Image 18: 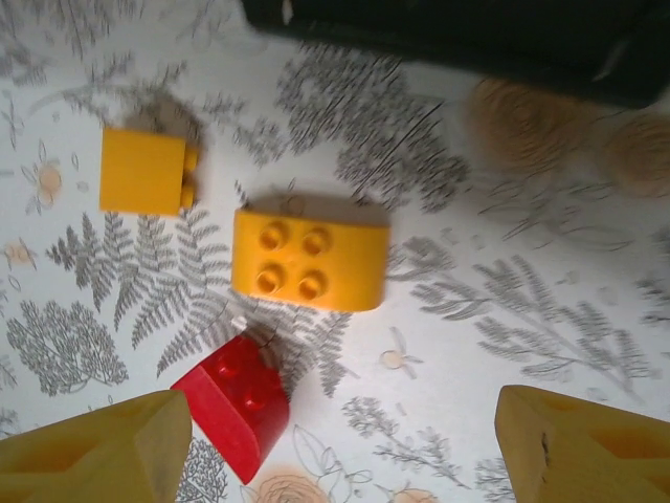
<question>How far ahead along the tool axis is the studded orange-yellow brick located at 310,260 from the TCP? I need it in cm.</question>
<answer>6.3 cm</answer>
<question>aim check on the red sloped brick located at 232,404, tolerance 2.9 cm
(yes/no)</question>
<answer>no</answer>
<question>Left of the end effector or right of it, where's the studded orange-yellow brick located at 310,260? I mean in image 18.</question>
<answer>left</answer>
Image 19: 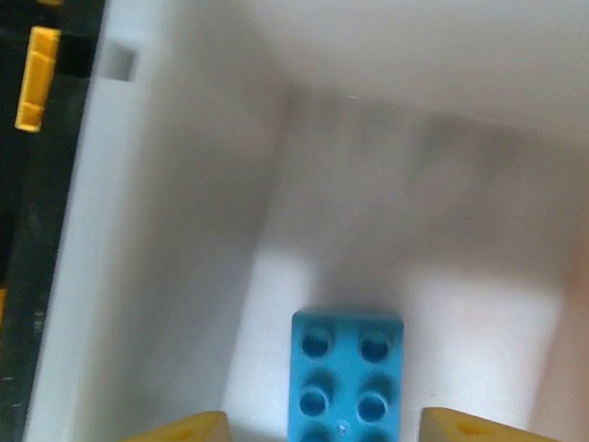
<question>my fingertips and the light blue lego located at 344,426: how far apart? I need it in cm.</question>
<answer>3.0 cm</answer>
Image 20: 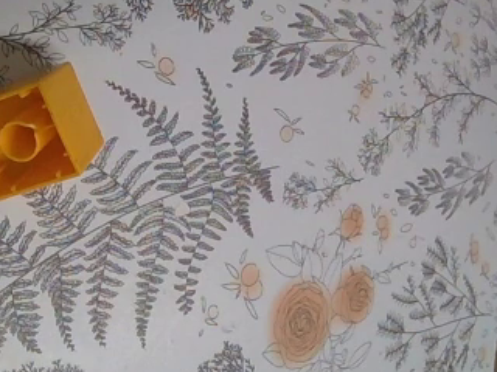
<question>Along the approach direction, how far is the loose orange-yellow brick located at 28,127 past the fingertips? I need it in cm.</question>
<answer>10.0 cm</answer>
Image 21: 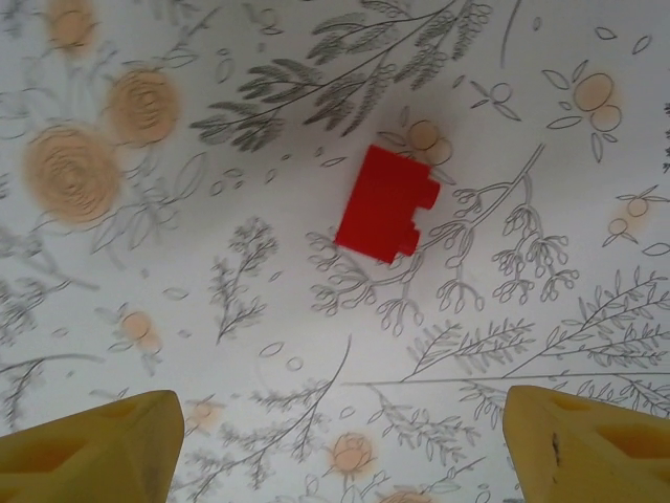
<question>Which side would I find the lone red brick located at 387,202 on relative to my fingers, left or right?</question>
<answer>right</answer>
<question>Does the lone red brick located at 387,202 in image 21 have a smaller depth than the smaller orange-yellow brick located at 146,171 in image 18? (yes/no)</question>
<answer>yes</answer>
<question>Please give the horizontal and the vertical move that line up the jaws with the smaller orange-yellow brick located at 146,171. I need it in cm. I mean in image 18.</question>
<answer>left 7.4 cm, up 3.3 cm</answer>
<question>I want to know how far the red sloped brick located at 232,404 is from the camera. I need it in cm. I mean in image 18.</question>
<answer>15.1 cm</answer>
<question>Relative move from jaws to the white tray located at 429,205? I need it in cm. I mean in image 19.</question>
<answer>right 3.5 cm, up 2.8 cm, forward 6.6 cm</answer>
